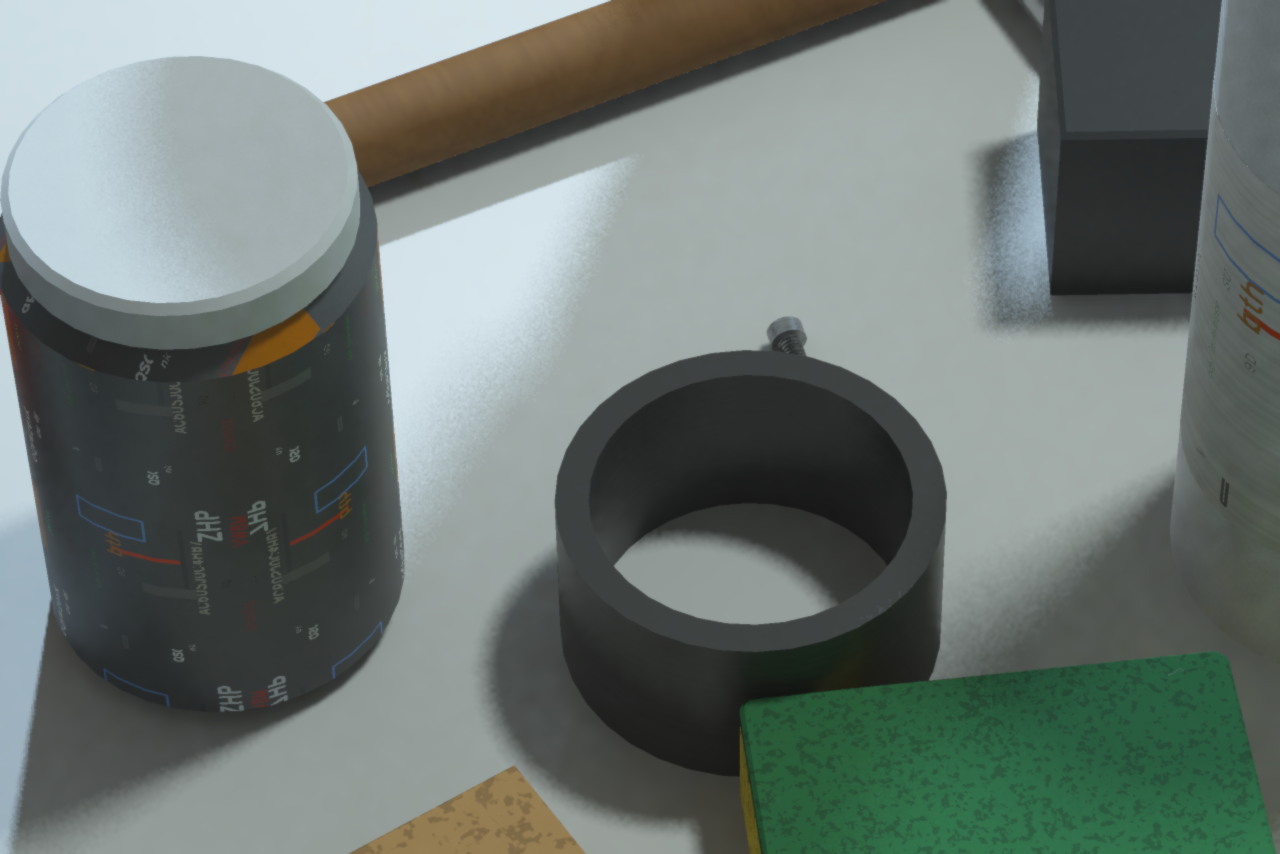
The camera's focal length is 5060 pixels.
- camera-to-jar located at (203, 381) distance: 43.7 inches
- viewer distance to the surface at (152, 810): 46.8 inches
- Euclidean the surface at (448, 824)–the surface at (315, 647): 2.5 inches
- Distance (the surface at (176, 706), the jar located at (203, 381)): 4.7 inches
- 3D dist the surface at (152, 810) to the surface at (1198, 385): 10.4 inches
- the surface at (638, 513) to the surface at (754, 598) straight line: 1.4 inches
